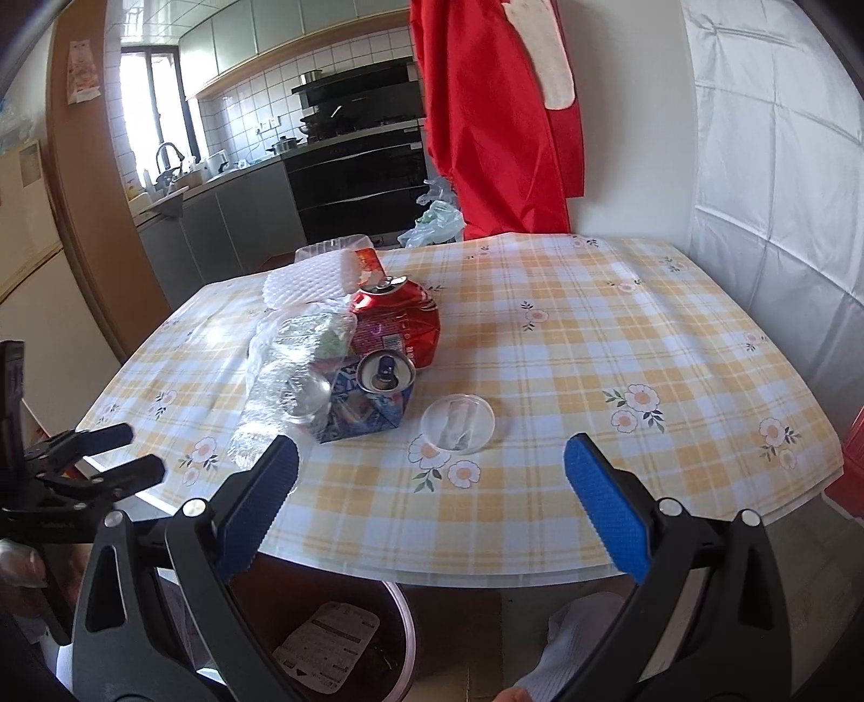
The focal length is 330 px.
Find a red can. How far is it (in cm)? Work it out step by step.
Position in the image: (397, 315)
Opposite edges: (349, 308), (439, 329)
Span in the image = sqrt((439 - 349)^2 + (329 - 308)^2) = 92 px
True span ≈ 9.7 cm
Distance from the camera = focal length * true span / span in the image = 330 * 9.7 / 92 = 34.8 cm
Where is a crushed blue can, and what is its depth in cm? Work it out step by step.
Position in the image: (373, 386)
Opposite edges: (357, 435), (384, 349)
Span in the image = sqrt((384 - 357)^2 + (435 - 349)^2) = 90 px
True span ≈ 8.7 cm
Distance from the camera = focal length * true span / span in the image = 330 * 8.7 / 90 = 31.9 cm
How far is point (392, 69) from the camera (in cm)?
171.3
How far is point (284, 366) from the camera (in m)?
0.29
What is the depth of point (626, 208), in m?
0.56
